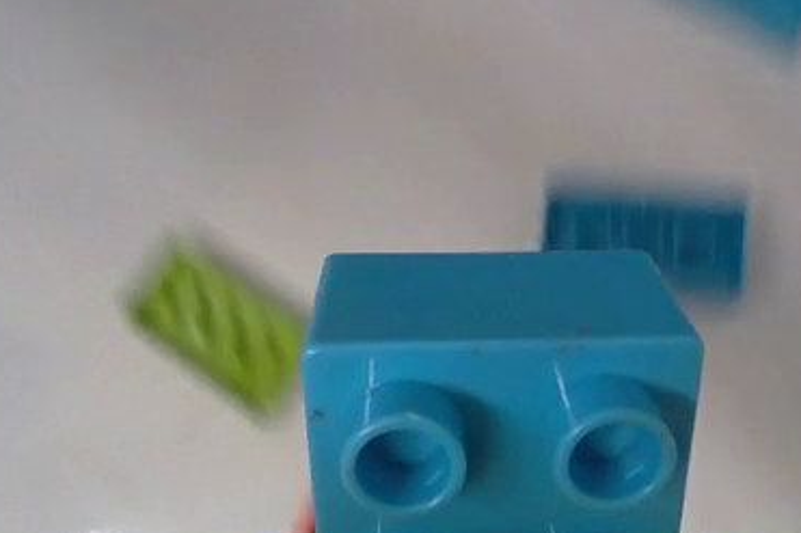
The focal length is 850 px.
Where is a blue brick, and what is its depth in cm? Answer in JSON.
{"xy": [499, 398], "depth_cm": 6.8}
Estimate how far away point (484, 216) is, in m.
0.298
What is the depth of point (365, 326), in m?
0.069
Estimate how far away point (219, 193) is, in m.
0.312
